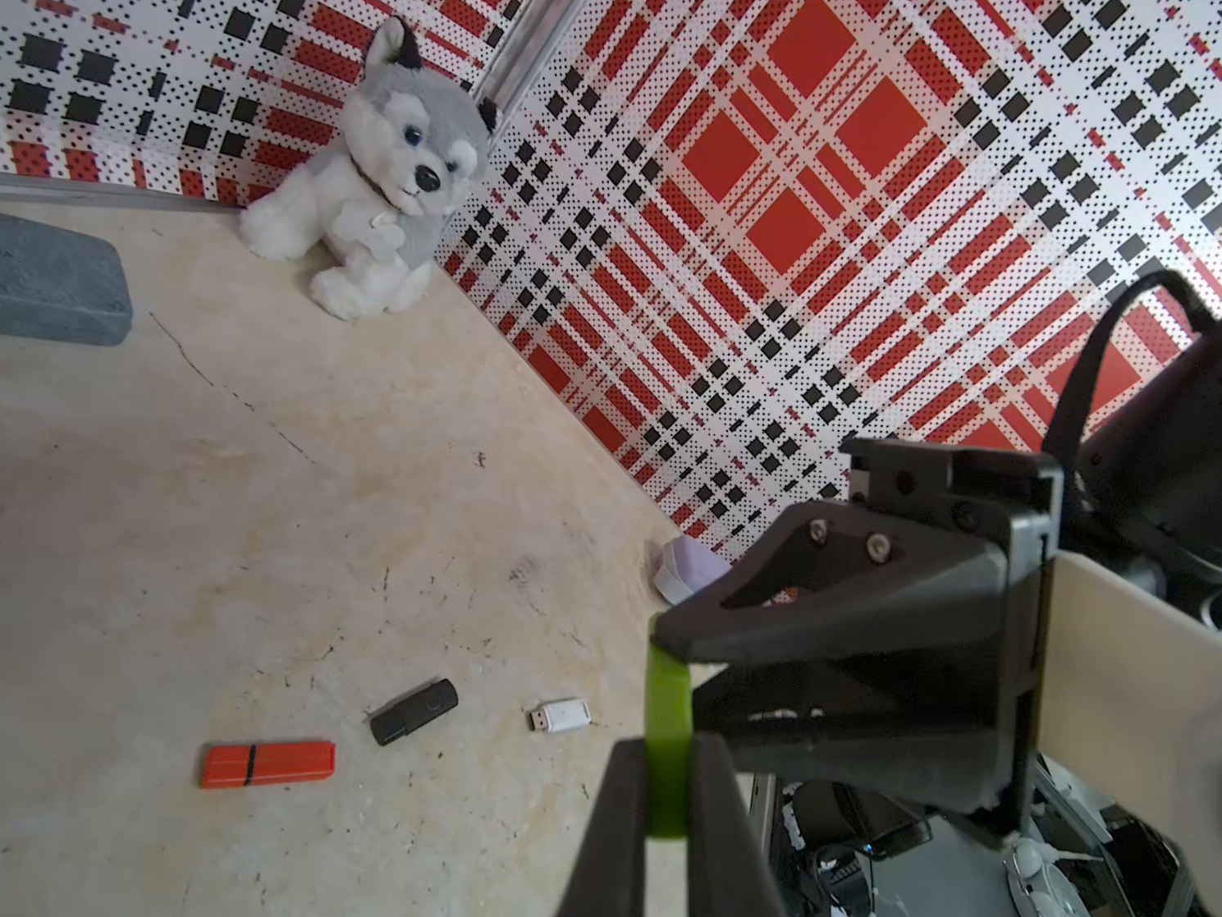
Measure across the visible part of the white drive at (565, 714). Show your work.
Real size ≈ 5.1 cm
Edge pixels: (528, 721), (590, 711)
Size in the image = √((590 - 528)² + (721 - 711)²) = 63 px
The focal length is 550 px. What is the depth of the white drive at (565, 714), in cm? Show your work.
Depth = focal length × real size / size in the image = 550 × 5.1 / 63 = 44.5 cm
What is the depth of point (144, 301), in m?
0.391
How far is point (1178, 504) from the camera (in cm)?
16.8
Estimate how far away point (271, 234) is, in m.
0.493
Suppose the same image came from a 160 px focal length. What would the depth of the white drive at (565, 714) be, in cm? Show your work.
Depth = focal length × real size / size in the image = 160 × 5.1 / 63 = 13.0 cm
